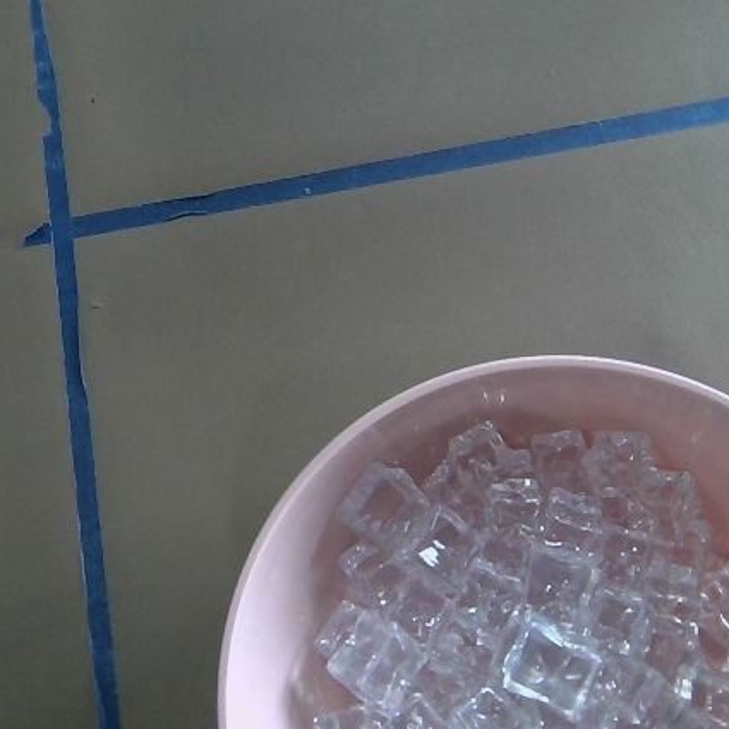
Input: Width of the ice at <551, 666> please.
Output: 1.2 inches
